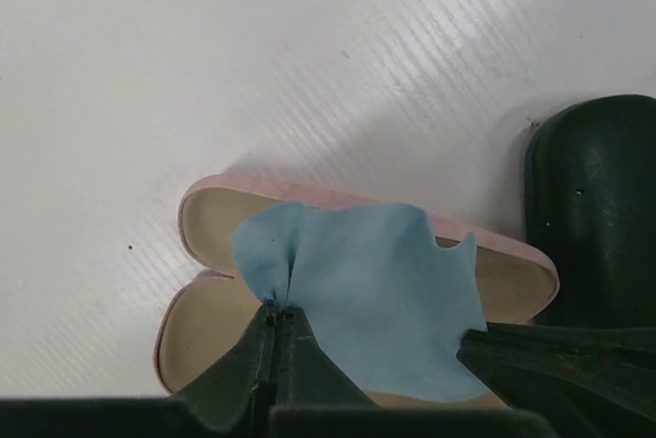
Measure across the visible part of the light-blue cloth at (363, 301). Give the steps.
True size ≈ 7.4 cm
Endpoints: (259, 300), (479, 303)
Apparent size = √((479 - 259)² + (303 - 300)²) = 220 px
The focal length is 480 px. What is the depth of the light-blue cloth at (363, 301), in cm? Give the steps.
Distance = focal length × true size / apparent size = 480 × 7.4 / 220 = 16.1 cm
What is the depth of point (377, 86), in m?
0.22
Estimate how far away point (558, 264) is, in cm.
20.0
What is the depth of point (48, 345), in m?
0.24
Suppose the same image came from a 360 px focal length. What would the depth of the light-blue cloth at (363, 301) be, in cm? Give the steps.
Distance = focal length × true size / apparent size = 360 × 7.4 / 220 = 12.1 cm
